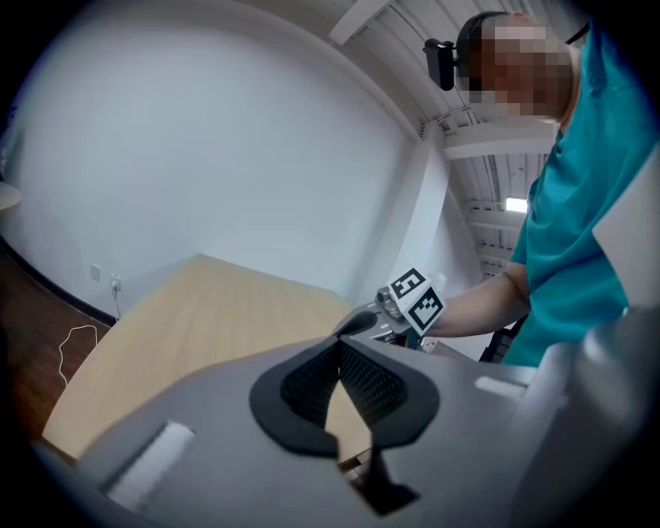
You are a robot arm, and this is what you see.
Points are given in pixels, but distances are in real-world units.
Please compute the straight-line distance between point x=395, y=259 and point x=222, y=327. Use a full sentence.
From point x=395, y=259 to point x=222, y=327 it is 126.1cm.
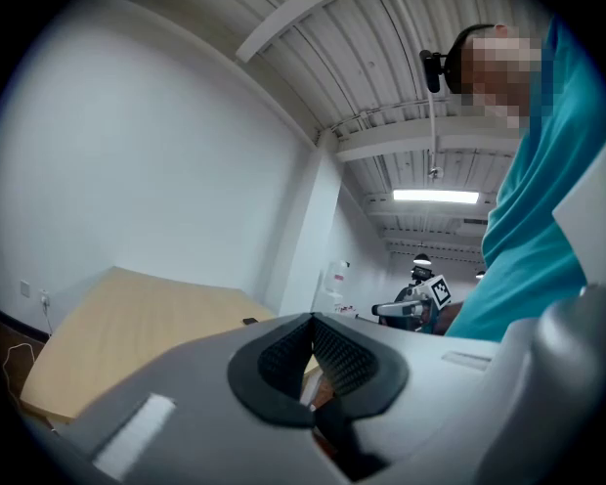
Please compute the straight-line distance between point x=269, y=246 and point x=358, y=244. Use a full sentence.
From point x=269, y=246 to point x=358, y=244 it is 241.5cm.
